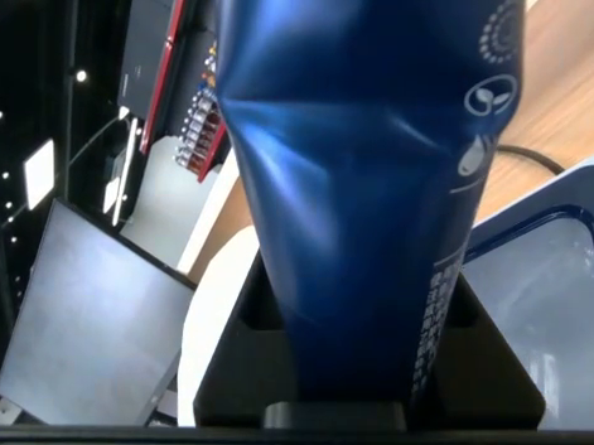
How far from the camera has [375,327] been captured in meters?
0.061

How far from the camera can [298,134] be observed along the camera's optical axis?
4.9 centimetres

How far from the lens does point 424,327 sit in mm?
62

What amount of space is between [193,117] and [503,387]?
238.6 cm

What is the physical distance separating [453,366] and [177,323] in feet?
2.125

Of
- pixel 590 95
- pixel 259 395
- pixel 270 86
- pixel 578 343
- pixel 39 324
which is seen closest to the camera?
pixel 270 86

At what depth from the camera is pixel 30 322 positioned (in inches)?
27.87

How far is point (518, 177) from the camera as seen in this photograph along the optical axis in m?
0.284

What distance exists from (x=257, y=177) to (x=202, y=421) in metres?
0.041

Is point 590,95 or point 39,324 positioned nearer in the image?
point 590,95

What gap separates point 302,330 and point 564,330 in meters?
0.095

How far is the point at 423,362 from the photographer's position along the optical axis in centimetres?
6.6

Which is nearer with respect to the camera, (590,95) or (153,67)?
(590,95)

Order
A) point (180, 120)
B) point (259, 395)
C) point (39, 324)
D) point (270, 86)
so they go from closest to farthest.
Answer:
point (270, 86)
point (259, 395)
point (39, 324)
point (180, 120)

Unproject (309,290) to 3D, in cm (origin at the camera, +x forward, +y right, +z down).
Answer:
(5.9, 0.2, 1.0)

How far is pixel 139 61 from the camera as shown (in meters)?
2.305

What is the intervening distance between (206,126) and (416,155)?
237.4 cm

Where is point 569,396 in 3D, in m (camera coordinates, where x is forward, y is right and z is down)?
(0.109, 0.074, 0.047)

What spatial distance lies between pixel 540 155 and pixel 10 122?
12.508 ft

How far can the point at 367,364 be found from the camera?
0.065 metres

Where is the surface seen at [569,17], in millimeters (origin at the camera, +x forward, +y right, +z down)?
(308, 209, -158)

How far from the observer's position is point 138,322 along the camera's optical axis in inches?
26.69

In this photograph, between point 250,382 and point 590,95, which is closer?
point 250,382
